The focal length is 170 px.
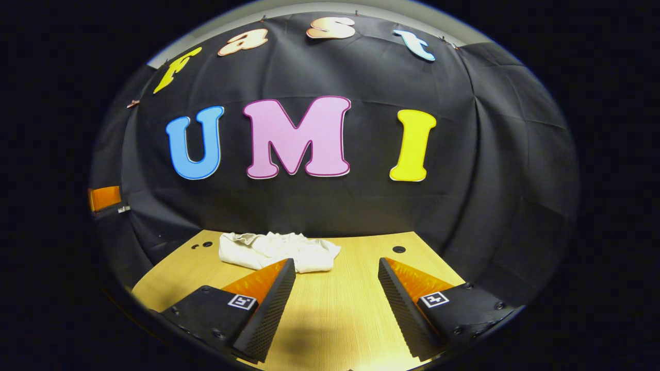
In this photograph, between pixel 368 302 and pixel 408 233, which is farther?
pixel 408 233

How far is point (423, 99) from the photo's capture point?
1.580 feet

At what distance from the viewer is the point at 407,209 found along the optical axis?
0.652 meters

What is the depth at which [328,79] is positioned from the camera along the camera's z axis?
43.9 centimetres

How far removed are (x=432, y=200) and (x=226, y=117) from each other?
91.1 centimetres

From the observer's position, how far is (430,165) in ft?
1.883

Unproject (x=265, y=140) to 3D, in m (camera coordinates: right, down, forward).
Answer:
(-0.212, -0.182, 0.483)

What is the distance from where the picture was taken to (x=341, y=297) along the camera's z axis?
0.365m

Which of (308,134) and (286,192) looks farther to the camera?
(286,192)

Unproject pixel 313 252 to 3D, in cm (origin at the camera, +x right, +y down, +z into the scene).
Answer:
(-6.6, 26.6, 57.5)

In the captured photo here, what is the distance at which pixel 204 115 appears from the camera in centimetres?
40.7

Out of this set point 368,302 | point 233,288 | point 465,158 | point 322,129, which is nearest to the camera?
point 233,288

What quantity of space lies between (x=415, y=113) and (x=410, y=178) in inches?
11.47

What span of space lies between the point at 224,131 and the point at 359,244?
0.717 m

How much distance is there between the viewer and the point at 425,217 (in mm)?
680

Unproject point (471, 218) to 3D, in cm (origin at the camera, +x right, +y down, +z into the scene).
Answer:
(63.4, 14.7, 53.5)

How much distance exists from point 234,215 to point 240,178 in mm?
205

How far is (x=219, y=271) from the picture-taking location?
1.308 feet

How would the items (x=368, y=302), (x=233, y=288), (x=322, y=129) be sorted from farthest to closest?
1. (x=322, y=129)
2. (x=368, y=302)
3. (x=233, y=288)

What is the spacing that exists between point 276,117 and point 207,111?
0.948 ft

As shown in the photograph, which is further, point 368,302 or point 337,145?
point 337,145

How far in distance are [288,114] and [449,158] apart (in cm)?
66.6

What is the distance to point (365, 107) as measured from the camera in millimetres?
487
